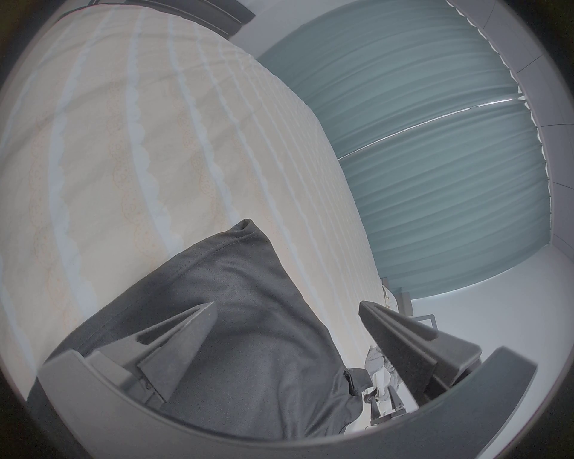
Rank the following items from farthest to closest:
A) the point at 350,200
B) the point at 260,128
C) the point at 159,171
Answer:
1. the point at 350,200
2. the point at 260,128
3. the point at 159,171

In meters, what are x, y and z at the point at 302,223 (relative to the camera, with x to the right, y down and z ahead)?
(0.031, -0.010, 0.293)

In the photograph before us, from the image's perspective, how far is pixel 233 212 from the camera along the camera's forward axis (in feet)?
0.56

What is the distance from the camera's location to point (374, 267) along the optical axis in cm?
103.9

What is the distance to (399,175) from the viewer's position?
1.13 metres

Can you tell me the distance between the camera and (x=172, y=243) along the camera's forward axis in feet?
0.36

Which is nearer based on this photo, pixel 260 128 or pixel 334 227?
pixel 260 128

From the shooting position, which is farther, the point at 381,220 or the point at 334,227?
the point at 381,220

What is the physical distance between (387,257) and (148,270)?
5.734 feet

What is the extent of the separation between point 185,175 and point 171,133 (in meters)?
0.05

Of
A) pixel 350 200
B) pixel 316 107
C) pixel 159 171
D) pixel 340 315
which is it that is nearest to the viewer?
pixel 159 171

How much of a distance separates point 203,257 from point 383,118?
1614mm

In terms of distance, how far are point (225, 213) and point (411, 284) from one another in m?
1.96

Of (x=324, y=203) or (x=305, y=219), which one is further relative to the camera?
(x=324, y=203)

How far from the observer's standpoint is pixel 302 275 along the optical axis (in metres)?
0.24

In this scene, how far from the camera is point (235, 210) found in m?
0.17

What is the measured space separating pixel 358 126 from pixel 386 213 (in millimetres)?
826

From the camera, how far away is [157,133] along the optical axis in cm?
11.0

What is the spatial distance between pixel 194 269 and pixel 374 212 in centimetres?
153.1

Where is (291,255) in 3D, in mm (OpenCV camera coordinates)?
(8, 40, 236)

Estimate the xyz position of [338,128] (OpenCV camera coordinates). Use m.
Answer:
(0.481, -0.926, 1.239)

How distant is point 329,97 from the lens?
116.4cm

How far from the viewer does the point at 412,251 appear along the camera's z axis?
125.4 cm
